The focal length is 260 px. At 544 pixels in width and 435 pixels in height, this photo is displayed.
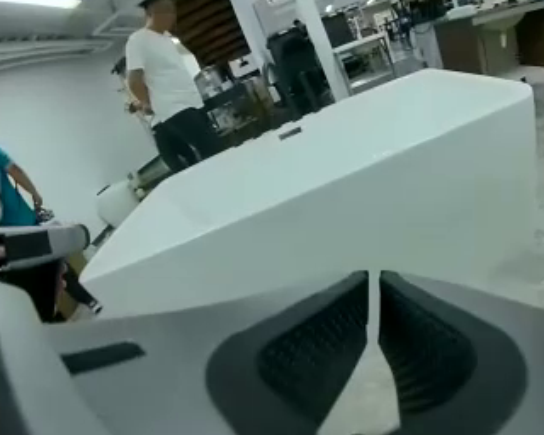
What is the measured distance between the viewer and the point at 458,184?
49.9 cm

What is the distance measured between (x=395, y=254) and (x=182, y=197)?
1.059m

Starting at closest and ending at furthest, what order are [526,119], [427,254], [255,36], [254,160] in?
[526,119] < [427,254] < [254,160] < [255,36]

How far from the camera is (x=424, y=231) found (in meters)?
0.584

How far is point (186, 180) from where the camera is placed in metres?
1.336

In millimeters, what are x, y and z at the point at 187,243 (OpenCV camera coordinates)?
(-203, 66, 667)

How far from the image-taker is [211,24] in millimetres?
4009

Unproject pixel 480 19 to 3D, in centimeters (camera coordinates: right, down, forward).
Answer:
(106.4, -105.8, 79.1)

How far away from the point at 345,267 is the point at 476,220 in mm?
383

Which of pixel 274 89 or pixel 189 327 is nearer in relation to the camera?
pixel 189 327

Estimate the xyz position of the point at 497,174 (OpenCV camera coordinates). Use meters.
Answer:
(0.552, -0.081, 0.472)

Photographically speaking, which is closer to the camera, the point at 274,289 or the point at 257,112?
the point at 274,289

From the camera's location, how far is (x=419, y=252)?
2.045ft

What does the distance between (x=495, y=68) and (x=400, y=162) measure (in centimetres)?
170.4

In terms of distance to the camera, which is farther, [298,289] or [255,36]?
[255,36]

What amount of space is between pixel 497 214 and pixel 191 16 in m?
5.194

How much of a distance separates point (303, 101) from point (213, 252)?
311.4 centimetres

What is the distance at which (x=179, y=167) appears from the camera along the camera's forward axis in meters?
2.939

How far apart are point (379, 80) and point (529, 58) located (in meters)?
2.122

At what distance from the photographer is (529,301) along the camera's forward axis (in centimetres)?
52.4

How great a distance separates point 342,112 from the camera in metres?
1.015

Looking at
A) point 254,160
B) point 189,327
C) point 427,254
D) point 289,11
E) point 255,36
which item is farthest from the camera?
point 289,11

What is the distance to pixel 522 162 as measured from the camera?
1.455 ft
